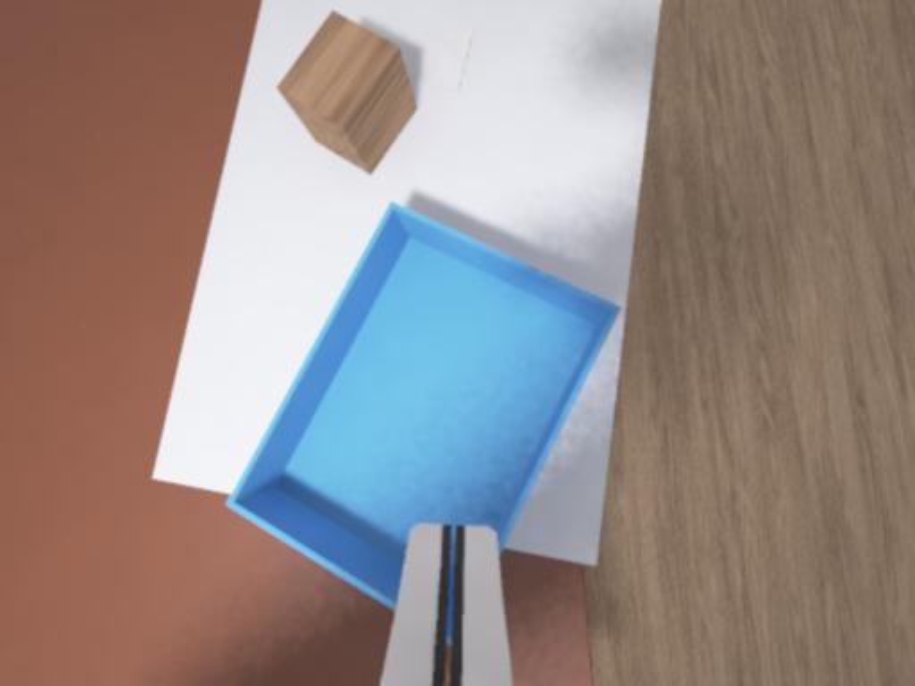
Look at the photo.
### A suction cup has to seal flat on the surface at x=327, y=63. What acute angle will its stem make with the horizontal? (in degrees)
about 90 degrees

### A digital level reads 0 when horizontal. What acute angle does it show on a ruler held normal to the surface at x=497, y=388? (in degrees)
about 90 degrees

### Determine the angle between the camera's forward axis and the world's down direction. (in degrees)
about 10 degrees

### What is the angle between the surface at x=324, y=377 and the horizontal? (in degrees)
about 89 degrees

